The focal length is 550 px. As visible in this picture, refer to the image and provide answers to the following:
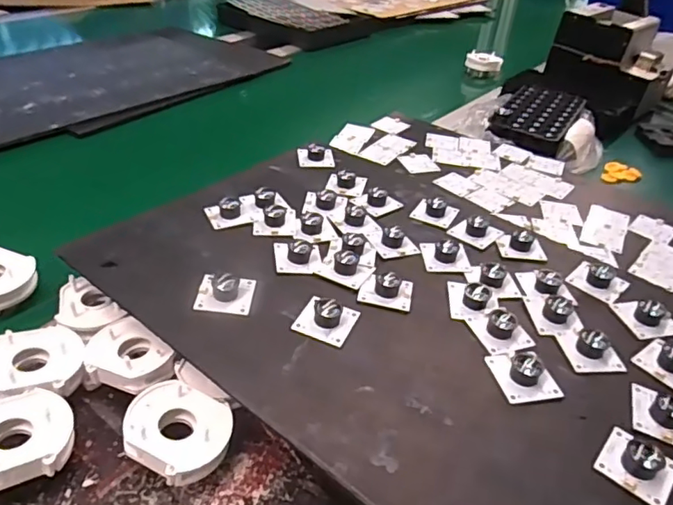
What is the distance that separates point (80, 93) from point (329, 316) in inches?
26.66

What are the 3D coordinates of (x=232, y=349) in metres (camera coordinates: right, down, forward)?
(-0.077, 0.072, 0.407)

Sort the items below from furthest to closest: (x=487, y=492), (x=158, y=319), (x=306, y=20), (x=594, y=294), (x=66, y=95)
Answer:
1. (x=306, y=20)
2. (x=66, y=95)
3. (x=594, y=294)
4. (x=158, y=319)
5. (x=487, y=492)

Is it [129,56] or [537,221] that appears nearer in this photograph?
[537,221]

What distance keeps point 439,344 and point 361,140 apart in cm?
38.7

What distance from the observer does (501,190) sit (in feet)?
2.180

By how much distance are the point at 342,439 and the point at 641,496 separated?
0.187m

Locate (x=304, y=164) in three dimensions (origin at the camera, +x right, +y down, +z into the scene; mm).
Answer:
(-38, -106, 661)

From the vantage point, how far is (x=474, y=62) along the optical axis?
3.669 ft

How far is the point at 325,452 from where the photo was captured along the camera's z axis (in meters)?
0.346

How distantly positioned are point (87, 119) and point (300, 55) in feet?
1.633

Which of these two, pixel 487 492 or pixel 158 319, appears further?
pixel 158 319

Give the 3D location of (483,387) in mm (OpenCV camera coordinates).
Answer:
(107, 98, 406)

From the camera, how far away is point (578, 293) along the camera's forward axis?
0.509 m

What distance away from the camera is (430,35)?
1.422 meters

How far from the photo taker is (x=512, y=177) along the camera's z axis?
701 mm

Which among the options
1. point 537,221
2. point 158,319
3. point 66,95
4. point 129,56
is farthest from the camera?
point 129,56

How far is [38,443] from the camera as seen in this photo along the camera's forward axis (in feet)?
1.159

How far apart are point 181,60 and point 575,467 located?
36.99 inches

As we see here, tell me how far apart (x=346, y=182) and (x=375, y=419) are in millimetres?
308

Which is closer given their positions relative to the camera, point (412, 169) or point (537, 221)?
point (537, 221)

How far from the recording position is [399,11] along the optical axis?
137.9cm

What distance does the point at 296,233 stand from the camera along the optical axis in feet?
1.762
